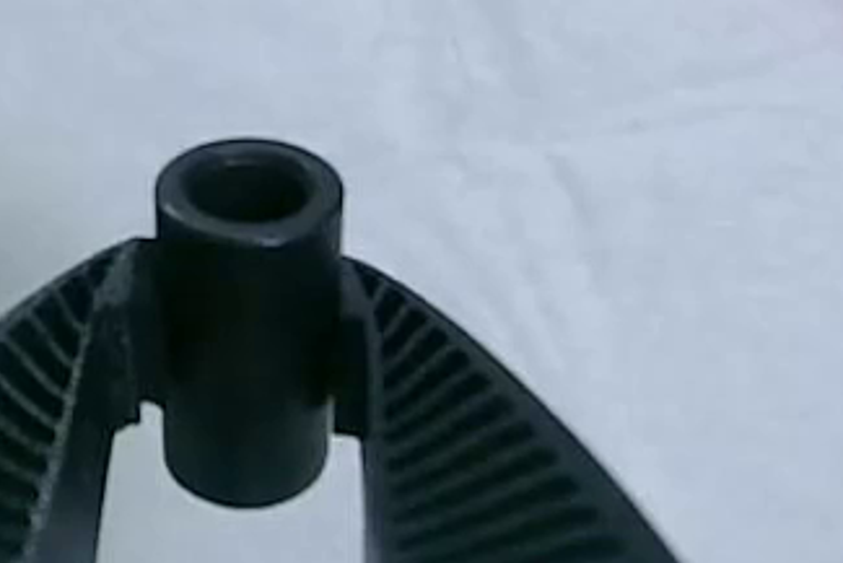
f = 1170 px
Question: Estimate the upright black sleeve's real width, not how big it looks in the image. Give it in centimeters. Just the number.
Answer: 2.0

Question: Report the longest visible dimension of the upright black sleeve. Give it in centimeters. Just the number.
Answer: 4.3

